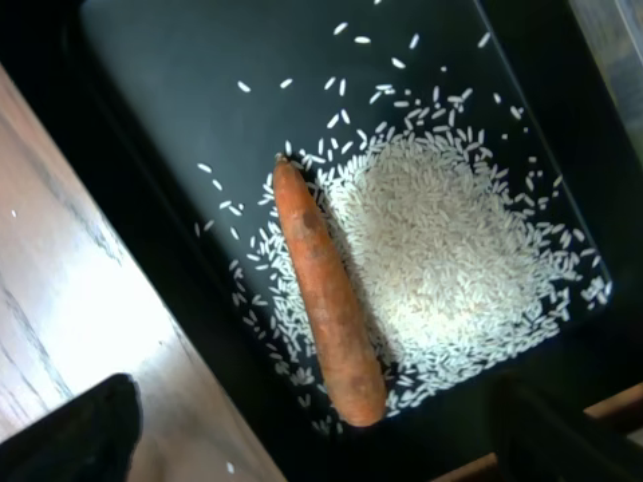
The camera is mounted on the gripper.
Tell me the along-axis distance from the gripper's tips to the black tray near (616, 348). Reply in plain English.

Still 3.4 inches.

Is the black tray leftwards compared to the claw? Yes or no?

no

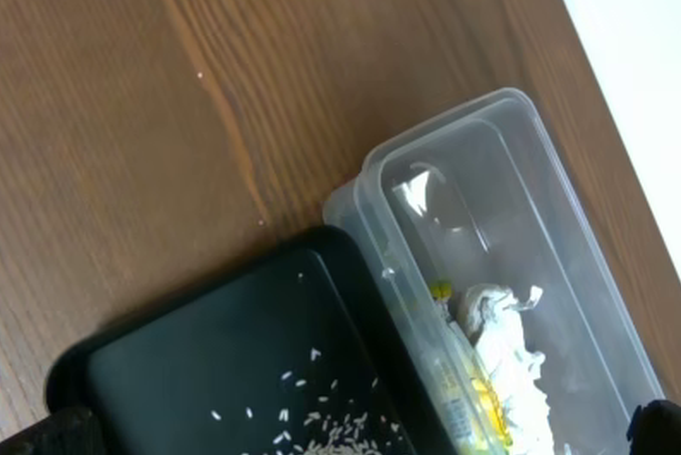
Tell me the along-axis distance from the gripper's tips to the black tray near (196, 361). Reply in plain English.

Still 7.8 inches.

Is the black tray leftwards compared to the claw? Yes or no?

yes

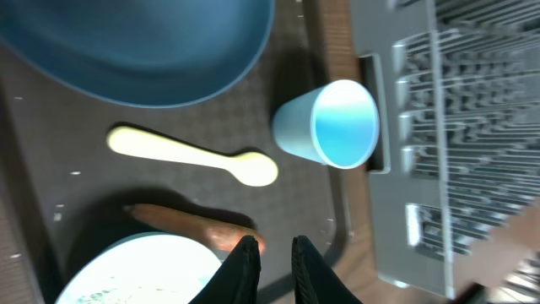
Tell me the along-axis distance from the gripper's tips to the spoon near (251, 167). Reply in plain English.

Still 6.8 inches.

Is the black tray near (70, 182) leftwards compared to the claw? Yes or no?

yes

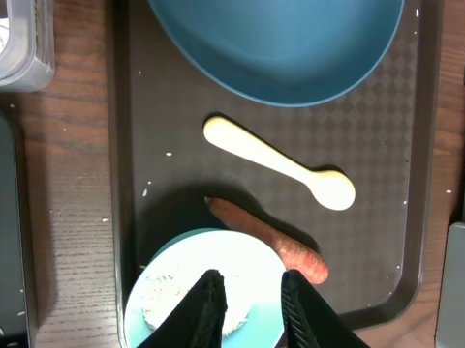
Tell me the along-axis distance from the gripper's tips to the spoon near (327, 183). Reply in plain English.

Still 7.3 inches.

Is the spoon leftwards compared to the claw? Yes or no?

no

